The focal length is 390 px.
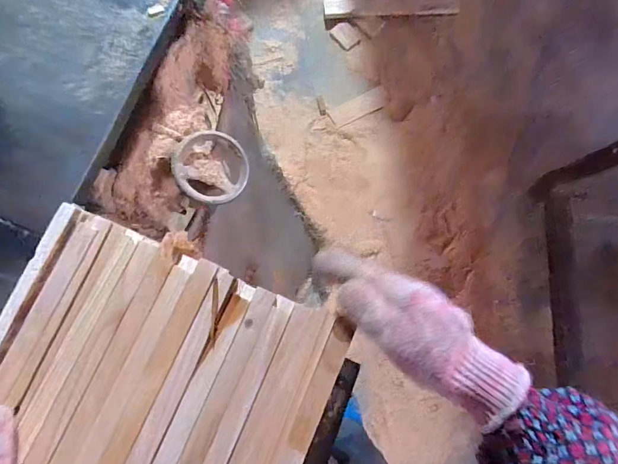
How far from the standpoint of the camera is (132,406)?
1.076 ft

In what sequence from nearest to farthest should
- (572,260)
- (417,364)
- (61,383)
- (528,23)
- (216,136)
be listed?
(417,364) < (61,383) < (216,136) < (572,260) < (528,23)

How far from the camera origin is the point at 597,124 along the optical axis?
4.301 feet

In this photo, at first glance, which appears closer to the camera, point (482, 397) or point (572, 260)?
point (482, 397)

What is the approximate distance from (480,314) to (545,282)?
0.245m

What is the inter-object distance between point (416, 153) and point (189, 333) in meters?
1.062

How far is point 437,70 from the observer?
1.243 meters

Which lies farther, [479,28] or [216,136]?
[479,28]

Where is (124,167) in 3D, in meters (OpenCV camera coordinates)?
(-0.229, -0.080, 0.483)

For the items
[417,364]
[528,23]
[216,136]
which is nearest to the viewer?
[417,364]

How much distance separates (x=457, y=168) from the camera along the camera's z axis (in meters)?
1.237

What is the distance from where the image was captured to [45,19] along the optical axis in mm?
465

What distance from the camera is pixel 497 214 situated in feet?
3.934

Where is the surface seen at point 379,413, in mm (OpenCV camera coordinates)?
(210, 538, 1155)

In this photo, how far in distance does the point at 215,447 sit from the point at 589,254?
1235 mm

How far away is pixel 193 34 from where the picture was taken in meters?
0.541

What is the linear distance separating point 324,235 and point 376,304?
0.849 m

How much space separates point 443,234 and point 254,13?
958mm

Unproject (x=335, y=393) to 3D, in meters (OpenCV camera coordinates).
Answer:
(0.027, 0.162, 0.392)

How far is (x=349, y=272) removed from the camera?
322mm

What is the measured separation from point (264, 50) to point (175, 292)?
1147 mm

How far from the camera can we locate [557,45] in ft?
4.276
